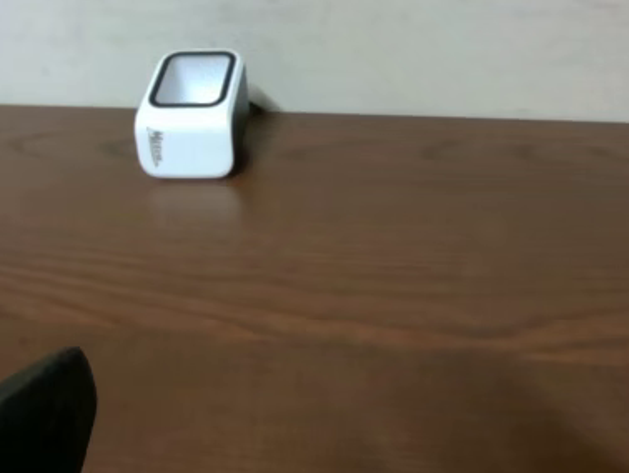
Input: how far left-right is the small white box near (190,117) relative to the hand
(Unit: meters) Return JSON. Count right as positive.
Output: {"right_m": -0.144}
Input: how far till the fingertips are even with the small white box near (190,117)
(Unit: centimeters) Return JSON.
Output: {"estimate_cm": 37.8}
